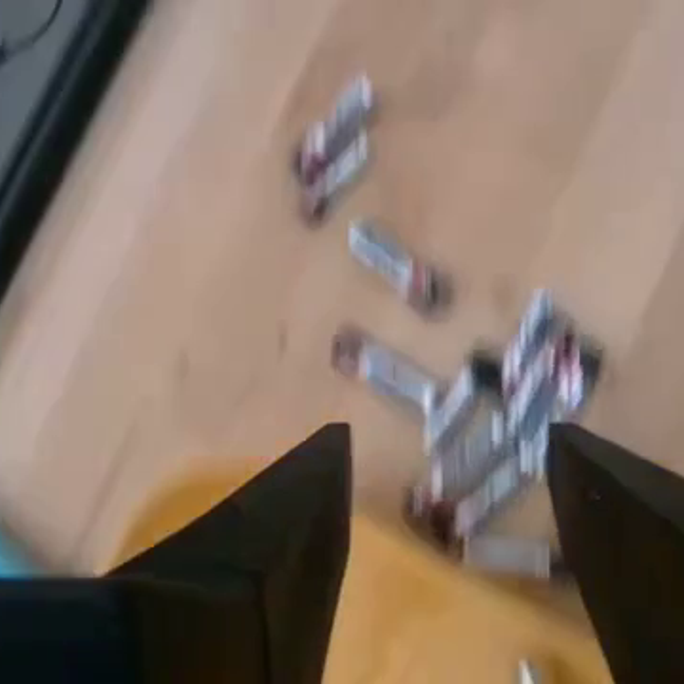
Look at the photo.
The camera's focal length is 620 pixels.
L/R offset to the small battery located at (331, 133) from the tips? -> Approximately 4.4 centimetres left.
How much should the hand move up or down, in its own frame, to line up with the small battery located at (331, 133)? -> Move the gripper 5.2 centimetres up.
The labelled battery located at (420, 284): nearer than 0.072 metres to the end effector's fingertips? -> no
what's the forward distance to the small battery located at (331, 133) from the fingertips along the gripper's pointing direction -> 21.0 centimetres along the approach axis.
